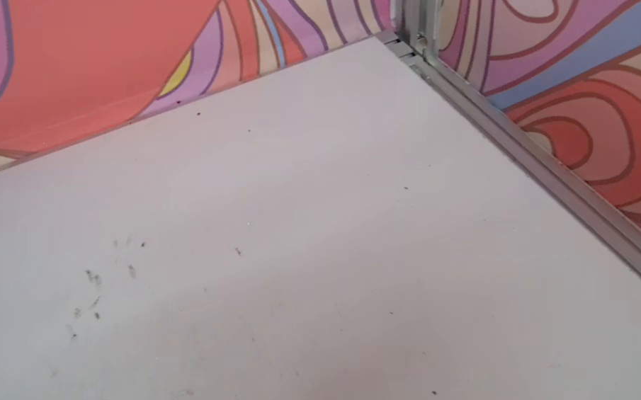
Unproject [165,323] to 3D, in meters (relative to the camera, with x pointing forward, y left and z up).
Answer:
(0.289, 0.097, -0.071)

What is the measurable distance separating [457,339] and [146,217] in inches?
9.01

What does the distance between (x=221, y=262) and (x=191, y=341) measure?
0.06 metres

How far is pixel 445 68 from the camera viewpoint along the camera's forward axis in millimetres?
508

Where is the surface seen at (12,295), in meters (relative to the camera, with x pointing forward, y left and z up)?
(0.314, 0.212, -0.061)

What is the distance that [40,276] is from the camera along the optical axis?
0.32 metres

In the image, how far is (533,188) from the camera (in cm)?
33.0

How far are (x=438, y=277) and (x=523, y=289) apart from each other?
4.7 cm

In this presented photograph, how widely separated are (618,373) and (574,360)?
0.064 ft

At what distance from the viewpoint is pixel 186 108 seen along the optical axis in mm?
434

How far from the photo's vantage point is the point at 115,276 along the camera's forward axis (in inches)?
12.46

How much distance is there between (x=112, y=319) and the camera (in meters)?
0.29

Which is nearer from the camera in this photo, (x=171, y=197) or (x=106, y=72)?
(x=171, y=197)

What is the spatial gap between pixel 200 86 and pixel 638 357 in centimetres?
40.2

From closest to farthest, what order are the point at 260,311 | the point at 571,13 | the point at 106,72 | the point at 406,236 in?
the point at 260,311 < the point at 406,236 < the point at 571,13 < the point at 106,72

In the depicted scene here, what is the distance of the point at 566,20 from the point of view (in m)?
0.35

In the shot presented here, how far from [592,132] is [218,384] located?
0.31 metres

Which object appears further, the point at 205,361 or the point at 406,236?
the point at 406,236

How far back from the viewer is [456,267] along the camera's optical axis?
296 mm

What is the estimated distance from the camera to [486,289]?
0.28 metres

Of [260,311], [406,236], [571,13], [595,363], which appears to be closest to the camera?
[595,363]

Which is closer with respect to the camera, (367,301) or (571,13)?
(367,301)

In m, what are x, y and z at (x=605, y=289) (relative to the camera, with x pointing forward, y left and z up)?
(0.277, -0.156, -0.046)
